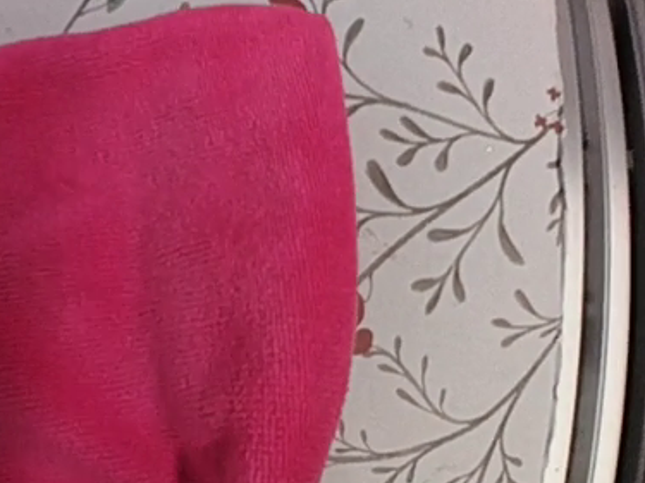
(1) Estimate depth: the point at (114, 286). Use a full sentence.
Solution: The camera is separated from the point at (114, 286) by 10.5 cm.
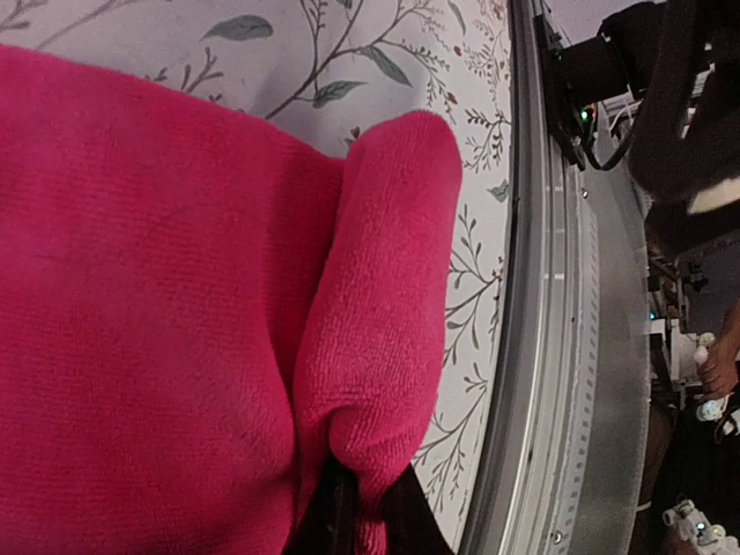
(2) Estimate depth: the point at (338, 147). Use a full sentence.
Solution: The camera is separated from the point at (338, 147) by 12.5 cm.
